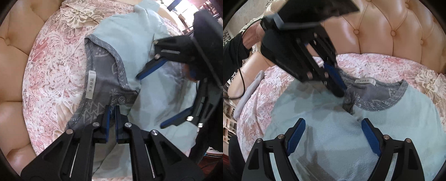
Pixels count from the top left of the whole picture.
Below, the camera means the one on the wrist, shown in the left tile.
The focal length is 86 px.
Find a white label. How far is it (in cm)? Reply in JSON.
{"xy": [91, 85], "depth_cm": 13.5}
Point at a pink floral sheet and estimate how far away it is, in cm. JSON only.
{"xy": [55, 69], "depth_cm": 13.8}
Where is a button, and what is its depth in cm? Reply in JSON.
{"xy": [121, 99], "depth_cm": 13.8}
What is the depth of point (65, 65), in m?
0.14
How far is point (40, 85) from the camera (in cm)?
12.9
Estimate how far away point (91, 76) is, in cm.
13.7
